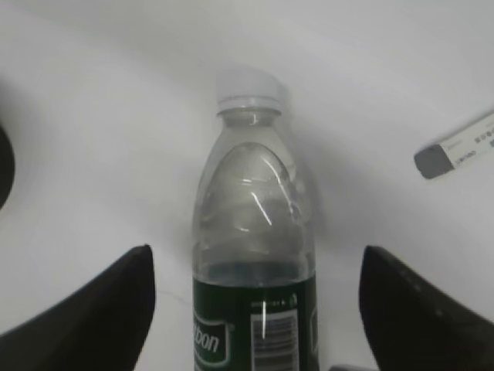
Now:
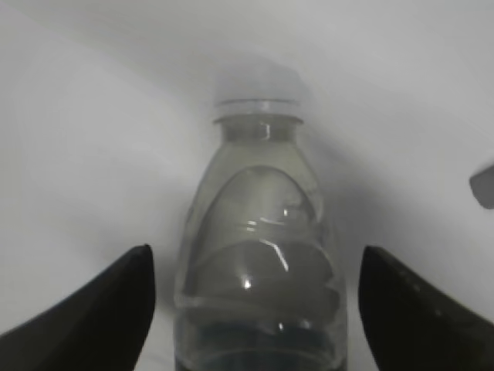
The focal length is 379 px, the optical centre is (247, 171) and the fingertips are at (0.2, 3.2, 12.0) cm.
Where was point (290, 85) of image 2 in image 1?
[270, 85]
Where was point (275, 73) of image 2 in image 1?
[259, 77]
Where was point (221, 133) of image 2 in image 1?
[222, 122]
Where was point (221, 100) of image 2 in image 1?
[222, 98]
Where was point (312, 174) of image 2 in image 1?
[286, 148]
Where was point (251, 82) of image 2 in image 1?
[242, 84]
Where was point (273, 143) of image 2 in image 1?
[259, 127]
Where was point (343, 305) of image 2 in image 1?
[311, 241]
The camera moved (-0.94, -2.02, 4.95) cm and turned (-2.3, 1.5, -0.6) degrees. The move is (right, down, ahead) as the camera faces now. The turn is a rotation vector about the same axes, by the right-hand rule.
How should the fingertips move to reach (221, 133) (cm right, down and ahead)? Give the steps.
In image 1: (222, 122)
Lens distortion: small
Corrected for the turn = (222, 122) rotated by (2.3, -1.5, 0.6) degrees = (212, 106)
Shift in y = 106 - 133 = -27 px
Pixels from centre = 106 - 171 = -65 px
Depth = (focal length * move down - pixels from centre * move ahead) / shift = (379 * (-2.02) - (-65) * 4.95) / (-27) = (-765.58 - (-321.75)) / (-27) = -443.83 / (-27) = 16.4 cm
Right of the camera = (x - centre x) * depth / focal length = (221 - 247) * 16.4 / 379 = -1.1 cm
Down from the camera = (y - centre y) * depth / focal length = (133 - 171) * 16.4 / 379 = -1.6 cm
Offset = (right, down, depth) - fingertips = (-1.1, -1.6, 16.4) - (0.2, 3.2, 12.0) = (-1.3, -4.8, 4.4) cm
Between the fingers? no
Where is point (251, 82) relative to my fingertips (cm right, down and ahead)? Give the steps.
In image 1: (242, 84)
Lens distortion: small
Corrected for the turn = (242, 84) rotated by (2.3, -1.5, 0.6) degrees = (233, 68)
Shift in x = 233 - 251 = -18 px
Pixels from centre = 233 - 247 = -14 px
Depth = (focal length * move right - pixels from centre * move ahead) / shift = (379 * (-0.94) - (-14) * 4.95) / (-18) = (-356.26 - (-69.3)) / (-18) = -286.96 / (-18) = 15.9 cm
Right of the camera = (x - centre x) * depth / focal length = (251 - 247) * 15.9 / 379 = 0.2 cm
Down from the camera = (y - centre y) * depth / focal length = (82 - 171) * 15.9 / 379 = -3.7 cm
Offset = (right, down, depth) - fingertips = (0.2, -3.7, 15.9) - (0.2, 3.2, 12.0) = (0.0, -6.9, 3.9) cm
Between the fingers? no
